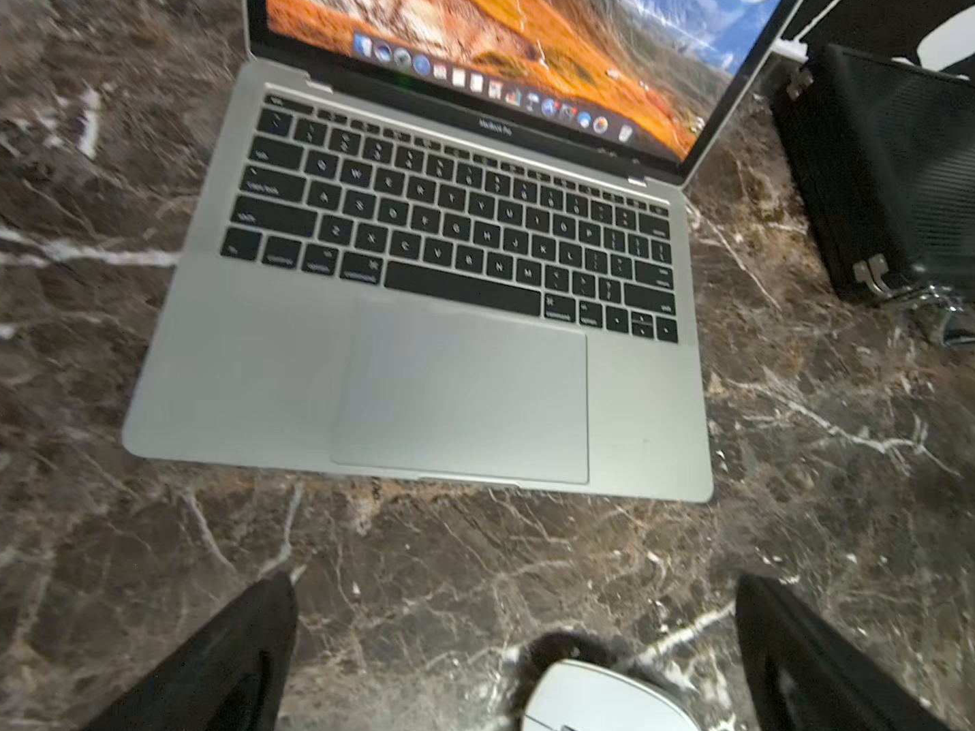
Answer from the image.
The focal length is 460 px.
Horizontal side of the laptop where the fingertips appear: right
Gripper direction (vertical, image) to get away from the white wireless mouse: up.
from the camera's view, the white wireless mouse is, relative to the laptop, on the right.
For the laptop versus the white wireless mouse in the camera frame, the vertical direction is up.
